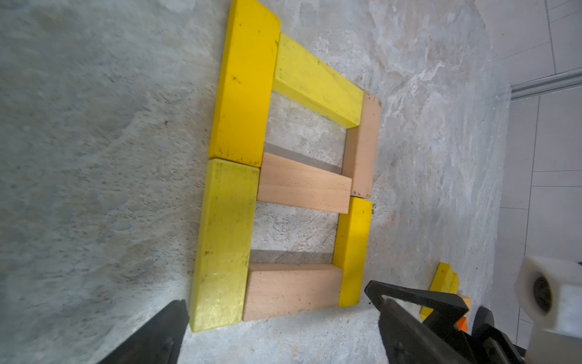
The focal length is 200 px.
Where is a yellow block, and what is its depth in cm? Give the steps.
Pixel: (306, 81)
Edge pixels: (301, 104), (329, 66)
Size in pixels = √((329 − 301)² + (104 − 66)²) = 47 px
Physical size ≈ 3.3 cm
Depth = focal length × physical size ÷ size in pixels = 200 × 3.3 ÷ 47 = 14.0 cm
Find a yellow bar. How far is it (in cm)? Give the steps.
Pixel: (227, 216)
Edge pixels: (197, 244), (250, 250)
Size in pixels = √((250 − 197)² + (250 − 244)²) = 53 px
Physical size ≈ 2.9 cm
Depth = focal length × physical size ÷ size in pixels = 200 × 2.9 ÷ 53 = 10.9 cm
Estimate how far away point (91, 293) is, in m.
0.090
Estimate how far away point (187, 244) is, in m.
0.112
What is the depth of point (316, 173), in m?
0.149
